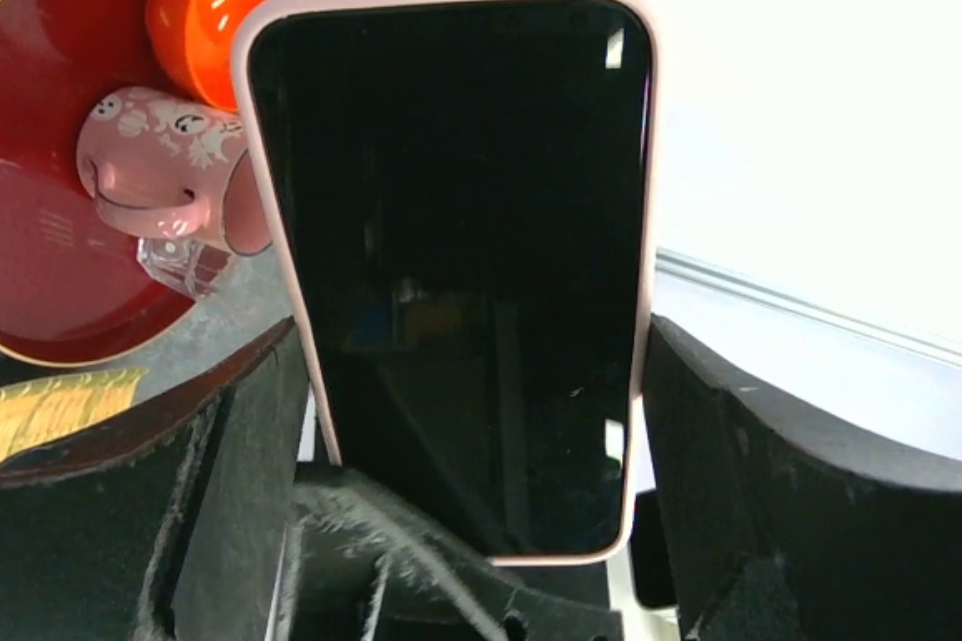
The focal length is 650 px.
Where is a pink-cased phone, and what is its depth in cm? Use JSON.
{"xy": [466, 258], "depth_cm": 13.2}
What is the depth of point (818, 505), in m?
0.07
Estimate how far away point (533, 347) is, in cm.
14.1
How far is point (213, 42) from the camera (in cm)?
46.2
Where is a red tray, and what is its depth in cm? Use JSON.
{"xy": [17, 157], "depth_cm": 37.7}
